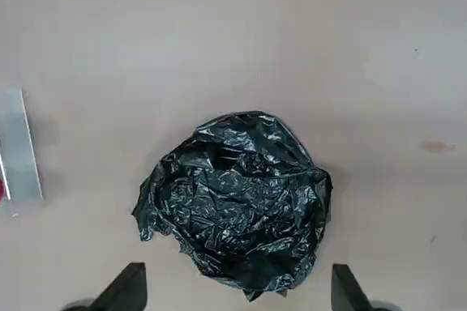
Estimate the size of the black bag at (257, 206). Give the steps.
Physical span ≈ 33.9 cm
Opposite edges: (166, 155), (320, 241)
Span in pixels = sqrt((320 - 166)^2 + (241 - 155)^2) = 176 px
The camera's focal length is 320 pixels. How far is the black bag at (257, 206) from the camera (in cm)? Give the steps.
Distance from the camera = focal length * physical span / span in pixels = 320 * 33.9 / 176 = 61.6 cm
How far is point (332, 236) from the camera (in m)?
0.674
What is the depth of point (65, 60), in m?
0.585
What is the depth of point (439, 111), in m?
0.608
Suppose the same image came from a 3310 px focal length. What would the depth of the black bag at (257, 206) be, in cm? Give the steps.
Distance from the camera = focal length * physical span / span in pixels = 3310 * 33.9 / 176 = 637.6 cm
